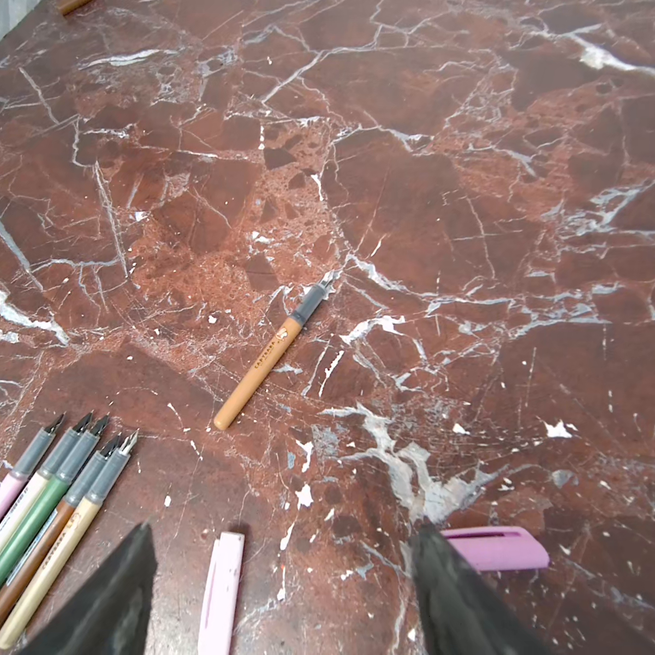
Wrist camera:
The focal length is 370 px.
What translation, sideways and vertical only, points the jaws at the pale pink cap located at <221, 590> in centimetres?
2.7 left / 11.0 down
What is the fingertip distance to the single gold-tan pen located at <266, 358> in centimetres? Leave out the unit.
14.9
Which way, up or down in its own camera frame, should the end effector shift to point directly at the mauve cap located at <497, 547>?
down
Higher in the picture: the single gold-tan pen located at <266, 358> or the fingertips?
the single gold-tan pen located at <266, 358>
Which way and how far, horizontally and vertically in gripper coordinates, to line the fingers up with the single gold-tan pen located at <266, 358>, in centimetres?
0.5 left / 3.5 down
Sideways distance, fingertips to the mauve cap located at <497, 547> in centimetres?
10.8 right
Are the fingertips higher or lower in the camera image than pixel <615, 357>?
lower
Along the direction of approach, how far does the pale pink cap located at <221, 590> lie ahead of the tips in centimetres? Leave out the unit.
5.2
